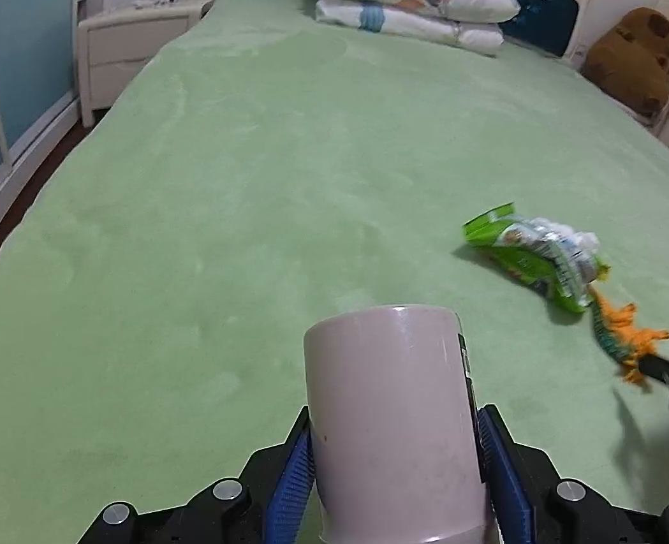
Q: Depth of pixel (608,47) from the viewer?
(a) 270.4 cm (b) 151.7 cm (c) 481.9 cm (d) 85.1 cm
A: (b) 151.7 cm
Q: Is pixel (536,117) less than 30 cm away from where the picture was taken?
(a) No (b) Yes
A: (a) No
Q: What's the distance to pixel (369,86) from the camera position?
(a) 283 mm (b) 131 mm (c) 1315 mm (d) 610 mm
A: (d) 610 mm
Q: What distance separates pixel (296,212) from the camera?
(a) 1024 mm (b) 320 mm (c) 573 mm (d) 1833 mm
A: (b) 320 mm
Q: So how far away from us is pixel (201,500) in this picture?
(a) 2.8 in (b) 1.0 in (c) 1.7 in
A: (a) 2.8 in
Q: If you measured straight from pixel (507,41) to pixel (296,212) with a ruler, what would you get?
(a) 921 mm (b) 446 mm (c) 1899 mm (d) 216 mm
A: (c) 1899 mm
